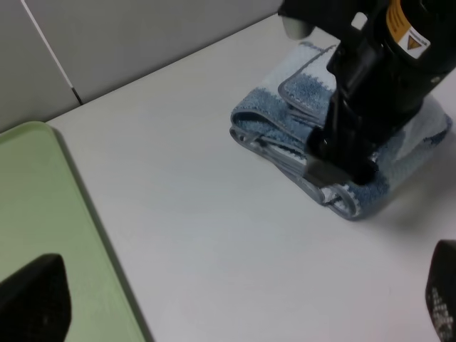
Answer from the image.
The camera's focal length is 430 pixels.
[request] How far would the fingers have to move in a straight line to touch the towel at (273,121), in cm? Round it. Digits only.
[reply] 37
